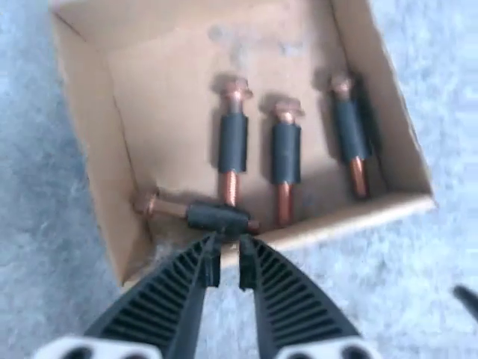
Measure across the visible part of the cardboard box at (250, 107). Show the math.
Physical size ≈ 16.3 cm
Edge pixels: (81, 143), (394, 77)
Size in the image = sqrt((394 - 81)^2 + (143 - 77)^2) = 320 px
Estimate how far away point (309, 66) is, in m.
0.215
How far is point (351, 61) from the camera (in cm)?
20.8
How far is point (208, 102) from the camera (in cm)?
21.9
